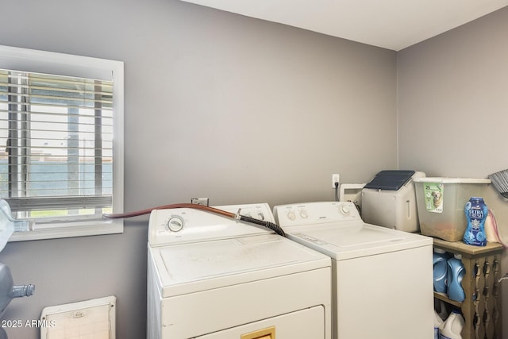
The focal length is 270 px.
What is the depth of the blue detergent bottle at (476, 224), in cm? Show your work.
Endpoints: (476, 197), (474, 245)
Real size ≈ 30.5 cm
Size in the image = √((476 − 474)² + (245 − 197)²) = 48 px
Depth = focal length × real size / size in the image = 270 × 30.5 / 48 = 171.6 cm
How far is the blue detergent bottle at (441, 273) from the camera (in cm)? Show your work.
Endpoints: (441, 249), (439, 292)
Real size ≈ 28.7 cm
Size in the image = √((441 − 439)² + (292 − 249)²) = 43 px
Depth = focal length × real size / size in the image = 270 × 28.7 / 43 = 180.2 cm
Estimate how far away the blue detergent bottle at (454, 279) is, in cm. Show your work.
Endpoints: (455, 257), (455, 301)
Real size ≈ 27.5 cm
Size in the image = 301 − 257 = 44 px
Depth = focal length × real size / size in the image = 270 × 27.5 / 44 = 168.8 cm
